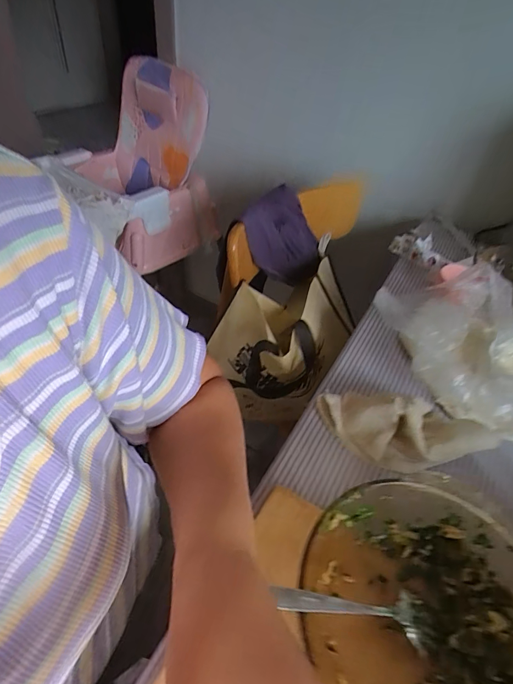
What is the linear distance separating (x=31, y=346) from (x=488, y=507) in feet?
1.227

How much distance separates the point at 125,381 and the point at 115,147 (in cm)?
120.4

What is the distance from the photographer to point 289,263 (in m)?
0.804

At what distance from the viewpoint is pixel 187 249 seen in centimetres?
111.4

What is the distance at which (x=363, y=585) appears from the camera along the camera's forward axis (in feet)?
1.137

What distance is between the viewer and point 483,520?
13.29 inches

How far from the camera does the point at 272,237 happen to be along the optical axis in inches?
30.33

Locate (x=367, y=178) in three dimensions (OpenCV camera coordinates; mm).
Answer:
(238, -350, 827)

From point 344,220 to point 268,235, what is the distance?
0.224 m

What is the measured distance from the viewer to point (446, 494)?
0.351 metres

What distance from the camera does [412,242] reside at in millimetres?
813

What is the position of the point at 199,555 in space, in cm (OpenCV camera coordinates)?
(-2.7, 10.1, 18.2)

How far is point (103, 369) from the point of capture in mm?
233

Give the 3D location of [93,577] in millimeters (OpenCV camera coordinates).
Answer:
(-95, 138, 227)

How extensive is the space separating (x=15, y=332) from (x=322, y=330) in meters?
0.590

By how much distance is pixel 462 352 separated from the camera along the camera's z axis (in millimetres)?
543

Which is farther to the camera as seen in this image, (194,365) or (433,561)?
(433,561)

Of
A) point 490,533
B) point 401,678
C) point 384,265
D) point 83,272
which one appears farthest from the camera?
point 384,265

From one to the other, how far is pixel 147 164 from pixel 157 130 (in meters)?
0.114

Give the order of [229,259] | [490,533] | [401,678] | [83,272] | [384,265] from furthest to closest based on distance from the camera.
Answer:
[384,265] → [229,259] → [490,533] → [401,678] → [83,272]

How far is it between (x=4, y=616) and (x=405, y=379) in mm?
532

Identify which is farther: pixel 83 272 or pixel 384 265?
pixel 384 265

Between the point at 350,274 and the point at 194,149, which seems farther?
the point at 350,274
